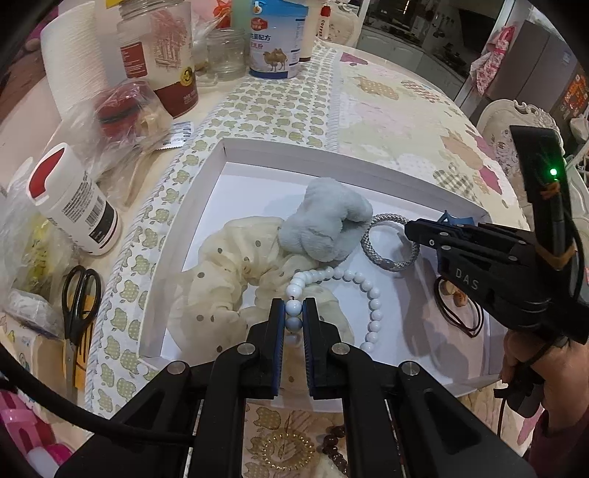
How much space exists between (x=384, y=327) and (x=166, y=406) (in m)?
0.167

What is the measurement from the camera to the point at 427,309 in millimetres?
179

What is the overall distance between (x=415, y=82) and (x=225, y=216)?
72.9cm

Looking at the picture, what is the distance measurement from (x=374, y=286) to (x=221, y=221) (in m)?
0.143

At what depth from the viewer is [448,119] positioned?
15.61 inches

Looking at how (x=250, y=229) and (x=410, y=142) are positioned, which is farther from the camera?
(x=410, y=142)

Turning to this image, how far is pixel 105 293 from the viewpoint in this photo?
0.145 meters

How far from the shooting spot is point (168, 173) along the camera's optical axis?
211mm

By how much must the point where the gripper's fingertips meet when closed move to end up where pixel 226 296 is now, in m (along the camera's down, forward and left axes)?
(-0.005, 0.000, 0.041)

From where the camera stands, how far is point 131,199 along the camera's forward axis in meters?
0.193

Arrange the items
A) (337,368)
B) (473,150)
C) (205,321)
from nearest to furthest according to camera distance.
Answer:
(337,368)
(205,321)
(473,150)

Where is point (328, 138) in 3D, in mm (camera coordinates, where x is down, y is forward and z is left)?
(-141, 267, -44)

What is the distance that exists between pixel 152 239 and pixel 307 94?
12.73 inches

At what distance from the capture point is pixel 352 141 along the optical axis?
0.272 meters

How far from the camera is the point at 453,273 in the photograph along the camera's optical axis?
11.3cm

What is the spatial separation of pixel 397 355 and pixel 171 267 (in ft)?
0.633

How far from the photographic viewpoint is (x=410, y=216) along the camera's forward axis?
8.82 inches

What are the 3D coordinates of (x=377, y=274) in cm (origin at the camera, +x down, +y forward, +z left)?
(2.4, 18.8, -7.2)

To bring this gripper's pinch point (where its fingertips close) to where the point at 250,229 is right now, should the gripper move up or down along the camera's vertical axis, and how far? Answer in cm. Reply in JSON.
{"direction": "up", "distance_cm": 4.7}

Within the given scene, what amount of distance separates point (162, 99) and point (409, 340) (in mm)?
406

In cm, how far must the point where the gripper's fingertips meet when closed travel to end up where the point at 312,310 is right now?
2.6

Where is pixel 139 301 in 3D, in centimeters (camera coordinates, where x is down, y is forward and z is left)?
(4.5, 15.0, 12.7)

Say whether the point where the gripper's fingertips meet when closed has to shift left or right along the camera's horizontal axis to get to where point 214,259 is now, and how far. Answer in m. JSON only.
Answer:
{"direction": "left", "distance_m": 0.053}

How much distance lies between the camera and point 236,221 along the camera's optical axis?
162 mm

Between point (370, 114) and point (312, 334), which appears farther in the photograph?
point (370, 114)

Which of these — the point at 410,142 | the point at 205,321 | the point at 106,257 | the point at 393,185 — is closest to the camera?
the point at 205,321

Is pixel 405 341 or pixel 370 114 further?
pixel 370 114
